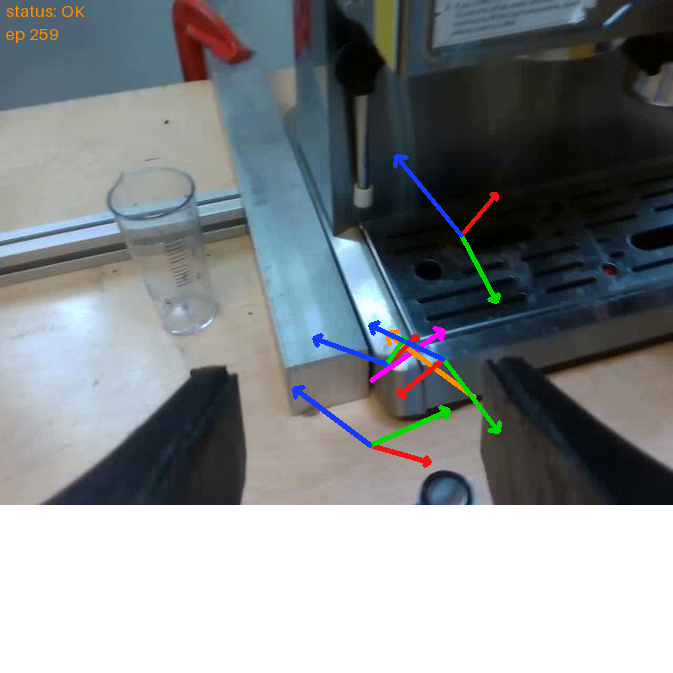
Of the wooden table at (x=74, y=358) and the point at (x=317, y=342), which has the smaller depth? The point at (x=317, y=342).
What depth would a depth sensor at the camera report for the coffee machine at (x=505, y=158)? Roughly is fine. 45 cm.
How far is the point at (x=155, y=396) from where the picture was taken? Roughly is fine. 43 cm.
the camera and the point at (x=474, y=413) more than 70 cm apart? No.
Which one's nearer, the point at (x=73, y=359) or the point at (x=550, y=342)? The point at (x=550, y=342).
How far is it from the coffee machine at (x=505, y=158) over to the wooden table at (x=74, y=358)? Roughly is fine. 33 cm.
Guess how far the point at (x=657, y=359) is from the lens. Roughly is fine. 43 cm.
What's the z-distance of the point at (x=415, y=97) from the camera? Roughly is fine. 40 cm.
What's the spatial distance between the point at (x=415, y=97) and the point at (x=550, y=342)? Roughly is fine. 17 cm.
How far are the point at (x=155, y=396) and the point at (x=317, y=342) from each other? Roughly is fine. 12 cm.
